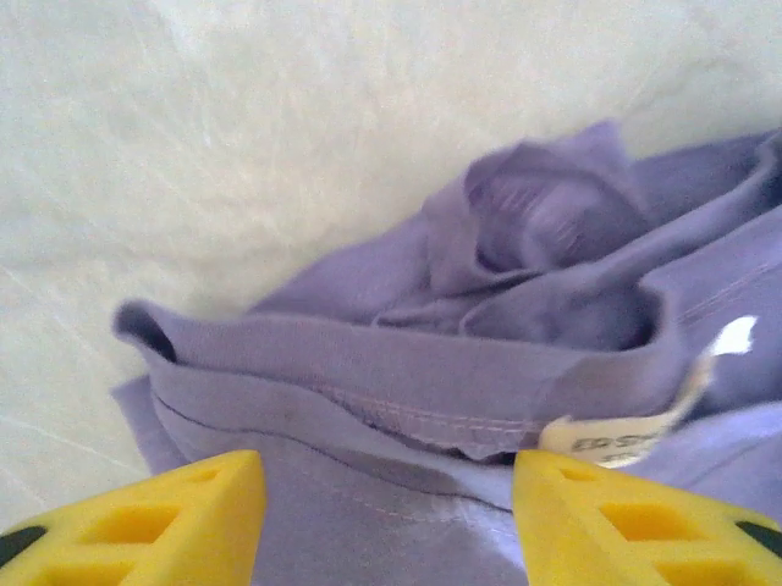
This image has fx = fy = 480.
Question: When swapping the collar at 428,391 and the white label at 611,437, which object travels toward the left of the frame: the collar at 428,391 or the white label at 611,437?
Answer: The white label

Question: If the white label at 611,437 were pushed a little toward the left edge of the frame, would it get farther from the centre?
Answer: No

